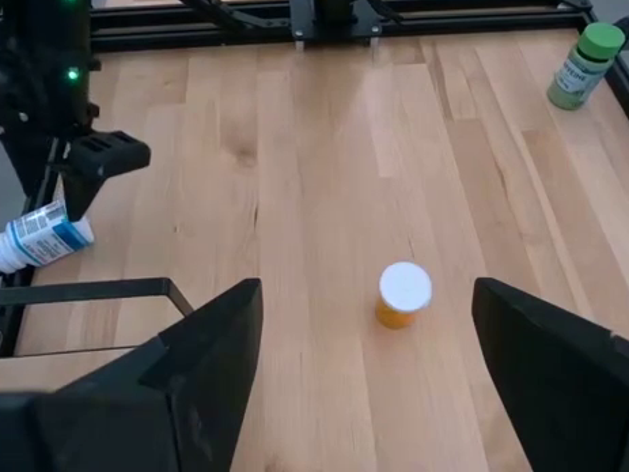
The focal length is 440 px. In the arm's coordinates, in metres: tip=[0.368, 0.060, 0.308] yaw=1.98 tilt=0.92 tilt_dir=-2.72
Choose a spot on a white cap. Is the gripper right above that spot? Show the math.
White cap: at (405, 294)
Going straight down, the gripper lands at: (344, 441)
Offset right in the picture ≈ 0.053 m
Offset up in the picture ≈ 0.107 m
Picture right, in the arm's axes = (cos(yaw), sin(yaw)) = (cos(1.98), sin(1.98)) = (-0.398, 0.917)
Picture up, in the arm's axes = (-sin(yaw), cos(yaw)) = (-0.917, -0.398)
Move = offset right · picture right + offset up · picture up = 0.053 · (-0.398, 0.917) + 0.107 · (-0.917, -0.398) = (-0.119, 0.006) m
New position = tip + move = (0.368, 0.060) + (-0.119, 0.006) = (0.249, 0.066) m
Distance to move = √((-0.119)² + 0.006²) = 0.119 m
Lined up (within 0.02 m)? 0.119 ≥ 0.02, so no
